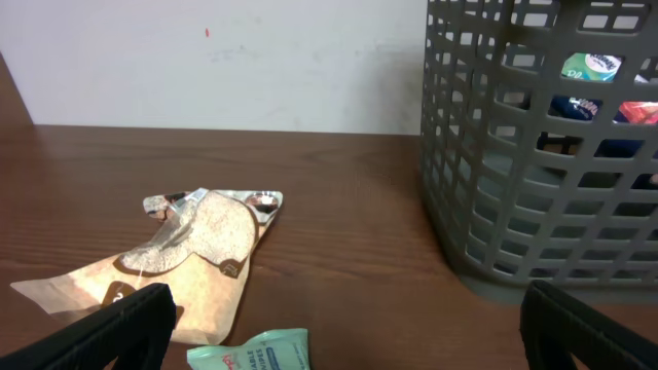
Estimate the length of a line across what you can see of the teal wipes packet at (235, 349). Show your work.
Physical span ≈ 8.2 cm
Endpoints: (189, 349), (306, 349)
Span in pixels = 306 - 189 = 117 px
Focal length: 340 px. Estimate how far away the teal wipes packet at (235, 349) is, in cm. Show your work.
Distance from the camera = focal length * physical span / span in pixels = 340 * 8.2 / 117 = 23.8 cm
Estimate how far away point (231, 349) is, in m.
0.23
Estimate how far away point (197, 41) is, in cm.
53.4
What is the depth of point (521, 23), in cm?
40.9
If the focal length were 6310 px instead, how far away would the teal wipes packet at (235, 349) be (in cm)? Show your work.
Distance from the camera = focal length * physical span / span in pixels = 6310 * 8.2 / 117 = 442.2 cm
